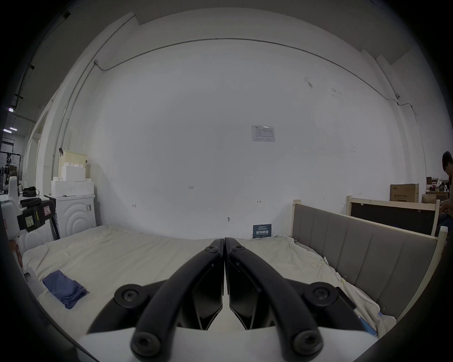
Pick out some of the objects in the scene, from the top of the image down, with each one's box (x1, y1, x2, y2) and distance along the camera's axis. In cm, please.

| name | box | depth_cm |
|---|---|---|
| white paper notice | [252, 126, 275, 142] | 119.5 |
| dark blue sign | [253, 224, 272, 238] | 116.2 |

